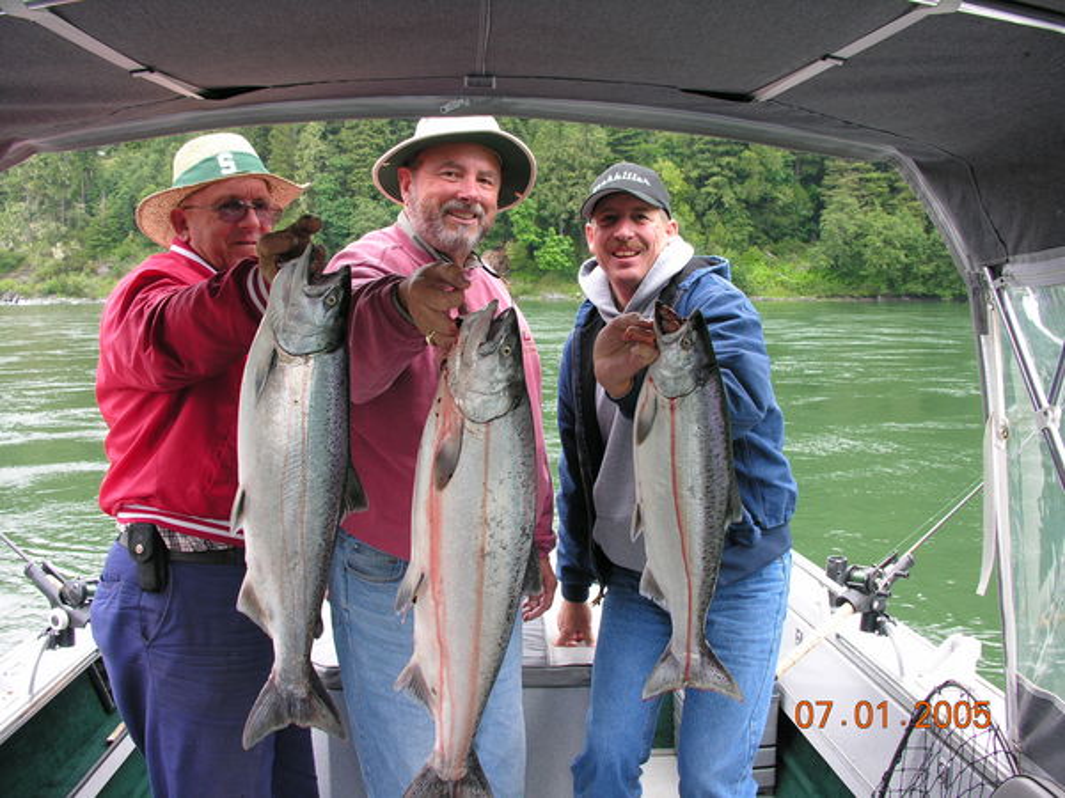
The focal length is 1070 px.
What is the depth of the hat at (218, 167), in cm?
209.0
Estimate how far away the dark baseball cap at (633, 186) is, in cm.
213.0
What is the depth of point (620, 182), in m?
2.06
